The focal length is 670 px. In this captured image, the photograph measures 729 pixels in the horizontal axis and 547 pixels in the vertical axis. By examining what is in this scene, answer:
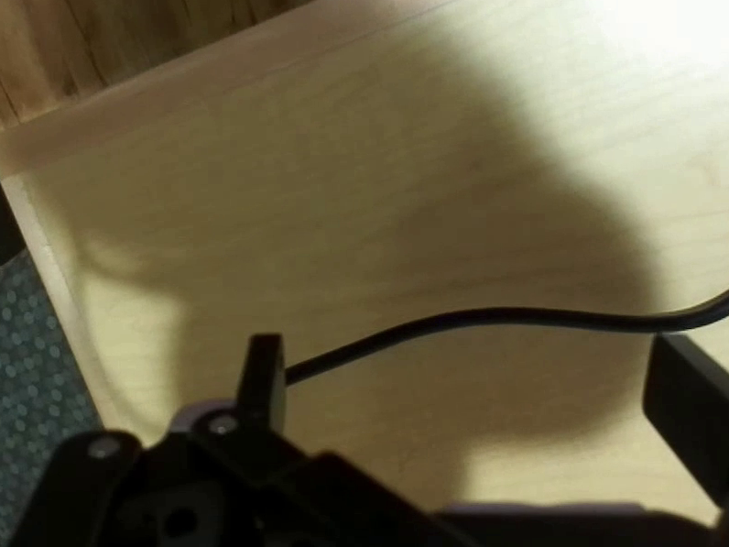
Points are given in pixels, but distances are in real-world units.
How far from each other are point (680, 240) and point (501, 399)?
0.110 metres

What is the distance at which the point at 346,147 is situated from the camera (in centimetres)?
32.3

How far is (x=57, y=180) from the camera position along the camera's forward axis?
0.360 meters

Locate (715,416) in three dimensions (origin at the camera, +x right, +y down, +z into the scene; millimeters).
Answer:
(69, 28, 133)

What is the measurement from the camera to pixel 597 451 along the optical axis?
0.331m

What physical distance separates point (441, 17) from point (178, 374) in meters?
0.228

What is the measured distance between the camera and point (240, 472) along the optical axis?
0.101 metres

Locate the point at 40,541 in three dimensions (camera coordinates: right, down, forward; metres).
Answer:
(-0.042, 0.035, 0.086)

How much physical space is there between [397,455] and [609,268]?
0.470 ft

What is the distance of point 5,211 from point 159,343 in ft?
3.507

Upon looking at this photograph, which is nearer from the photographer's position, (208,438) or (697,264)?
(208,438)

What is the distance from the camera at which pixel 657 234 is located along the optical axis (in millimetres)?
303

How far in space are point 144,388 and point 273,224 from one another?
0.125 meters

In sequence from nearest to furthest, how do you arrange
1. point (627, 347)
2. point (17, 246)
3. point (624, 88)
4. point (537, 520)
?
point (537, 520)
point (624, 88)
point (627, 347)
point (17, 246)

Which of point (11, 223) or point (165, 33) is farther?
point (11, 223)

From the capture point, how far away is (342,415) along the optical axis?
354mm

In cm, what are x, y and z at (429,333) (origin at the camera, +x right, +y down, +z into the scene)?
(3.2, 3.0, 33.5)

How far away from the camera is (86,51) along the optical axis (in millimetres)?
1194

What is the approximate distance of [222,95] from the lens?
1.085 ft

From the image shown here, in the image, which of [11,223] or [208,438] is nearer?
[208,438]

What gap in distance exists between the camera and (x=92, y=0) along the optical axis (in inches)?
45.97

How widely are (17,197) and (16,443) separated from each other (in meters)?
0.539

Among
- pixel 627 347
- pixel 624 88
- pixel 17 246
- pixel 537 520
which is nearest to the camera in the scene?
pixel 537 520
